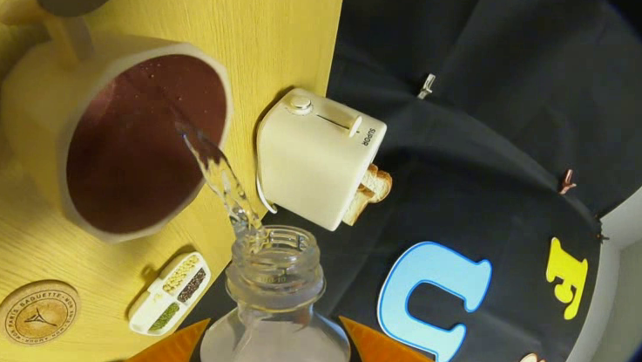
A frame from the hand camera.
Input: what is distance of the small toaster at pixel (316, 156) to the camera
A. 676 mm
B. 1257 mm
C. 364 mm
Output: C. 364 mm
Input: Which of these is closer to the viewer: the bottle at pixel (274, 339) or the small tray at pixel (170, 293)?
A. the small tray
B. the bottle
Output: B. the bottle
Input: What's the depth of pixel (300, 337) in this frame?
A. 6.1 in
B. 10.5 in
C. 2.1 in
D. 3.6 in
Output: D. 3.6 in
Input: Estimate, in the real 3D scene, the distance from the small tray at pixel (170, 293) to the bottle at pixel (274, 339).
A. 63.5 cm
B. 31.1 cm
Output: B. 31.1 cm
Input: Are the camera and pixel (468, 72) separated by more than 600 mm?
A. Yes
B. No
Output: A. Yes
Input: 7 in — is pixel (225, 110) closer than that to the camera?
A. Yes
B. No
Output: A. Yes
